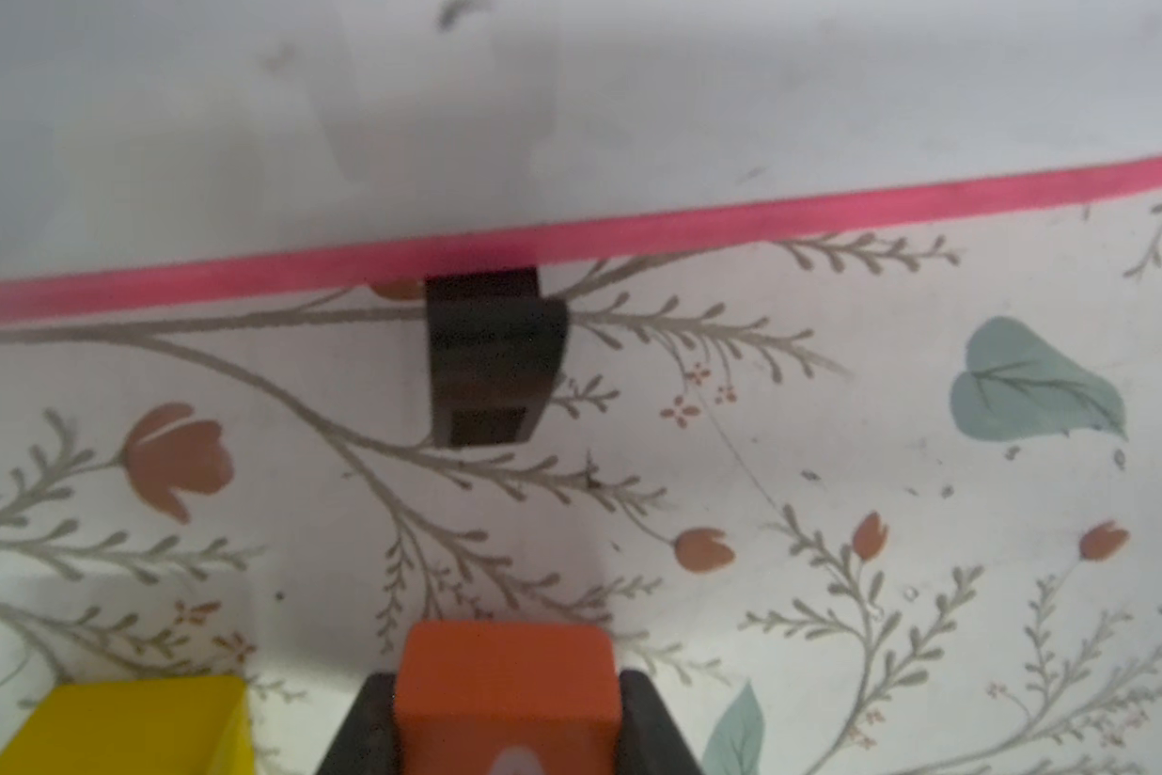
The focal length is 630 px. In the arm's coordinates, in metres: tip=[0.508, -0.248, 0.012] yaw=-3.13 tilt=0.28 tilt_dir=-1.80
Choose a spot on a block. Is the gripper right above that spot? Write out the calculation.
Block: pixel (506, 692)
Going straight down, the gripper lands at: (524, 706)
Error right in the image ≈ -0.003 m
Error up in the image ≈ 0.009 m
Image right, in the arm's axes = (cos(yaw), sin(yaw)) = (cos(-3.13), sin(-3.13)) = (-1.000, -0.012)
Image up, in the arm's axes = (-sin(yaw), cos(yaw)) = (0.012, -1.000)
Move = error right × image right + error up × image up = -0.003 × (-1.000, -0.012) + 0.009 × (0.012, -1.000) = (0.003, -0.009) m
Goal = tip + move = (0.508, -0.248) + (0.003, -0.009) = (0.511, -0.257) m
Length of the move = √(0.003² + (-0.009)²) = 0.009 m
Lined up (within 0.02 m)? 0.009 < 0.02, so yes
